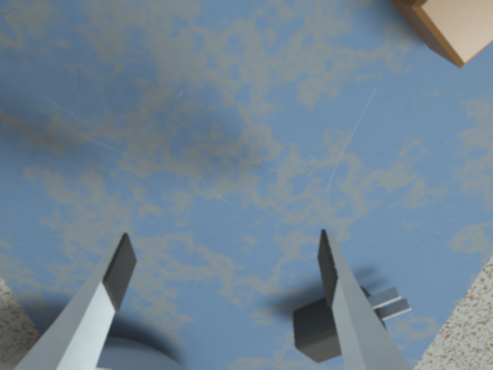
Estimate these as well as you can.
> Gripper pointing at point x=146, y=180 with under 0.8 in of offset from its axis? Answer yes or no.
no
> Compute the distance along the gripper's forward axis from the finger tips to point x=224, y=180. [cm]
roughly 3.7 cm
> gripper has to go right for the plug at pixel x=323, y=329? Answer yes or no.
yes
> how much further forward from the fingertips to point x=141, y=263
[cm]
roughly 3.9 cm
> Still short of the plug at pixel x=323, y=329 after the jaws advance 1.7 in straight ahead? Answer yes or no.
no
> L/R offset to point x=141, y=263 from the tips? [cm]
left: 5.0 cm
